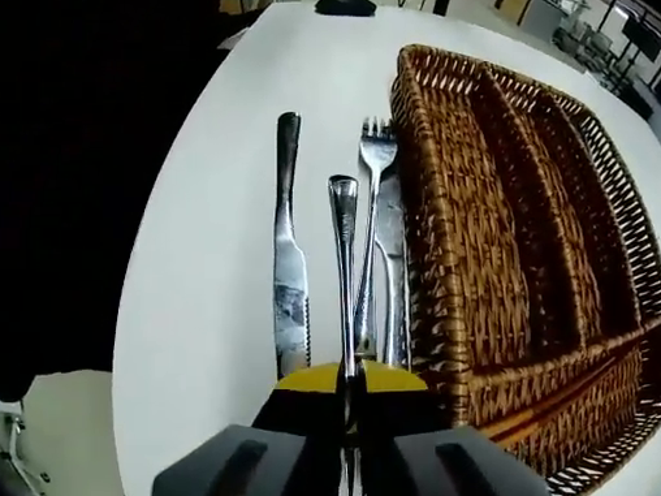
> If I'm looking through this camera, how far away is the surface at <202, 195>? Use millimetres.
182 millimetres
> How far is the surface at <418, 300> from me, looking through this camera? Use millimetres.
139 millimetres
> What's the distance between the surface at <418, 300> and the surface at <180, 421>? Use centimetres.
16.1 centimetres
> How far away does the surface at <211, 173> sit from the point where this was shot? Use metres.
0.190 metres
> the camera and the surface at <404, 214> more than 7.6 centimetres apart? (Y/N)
Y
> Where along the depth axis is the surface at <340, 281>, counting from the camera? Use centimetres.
15.7 centimetres
